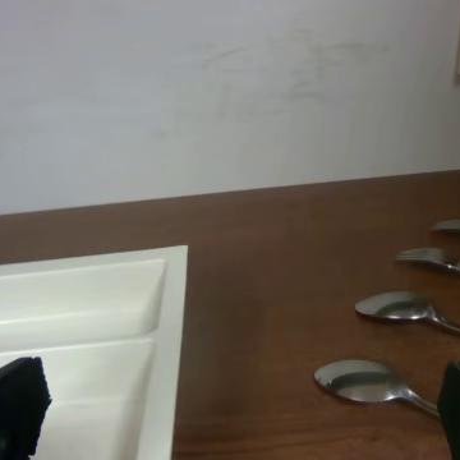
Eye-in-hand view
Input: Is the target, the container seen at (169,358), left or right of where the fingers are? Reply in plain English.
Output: The answer is left.
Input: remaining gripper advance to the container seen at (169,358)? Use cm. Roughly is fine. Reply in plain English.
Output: The container seen at (169,358): 14 centimeters.
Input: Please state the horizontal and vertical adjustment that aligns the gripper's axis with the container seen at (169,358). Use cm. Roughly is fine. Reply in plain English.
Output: It's 5 centimeters to the left and 12 centimeters down.
